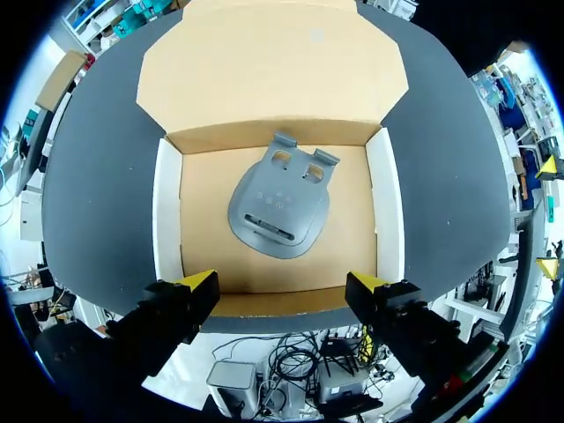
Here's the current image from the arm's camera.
**What is the depth value of the point at column 208, row 171? Reply in plain English.**
About 16 cm from the camera.

**Depth to the point at column 169, row 277, please. Reply in plain English.**
Looks like 13 cm.

**Please report the distance between the lens and the point at column 290, row 145. Reply in plain English.**
Roughly 15 cm.

**distance from the point at column 208, row 171 to the point at column 226, row 224? Reply in plain English.**
roughly 5 cm

**What's the distance from my viewpoint to the point at column 151, row 233? Reply in plain English.**
The camera is 16 cm from the point at column 151, row 233.

**How far from the point at column 215, row 177 is the point at column 290, row 145? Reply in plain English.**
About 7 cm.

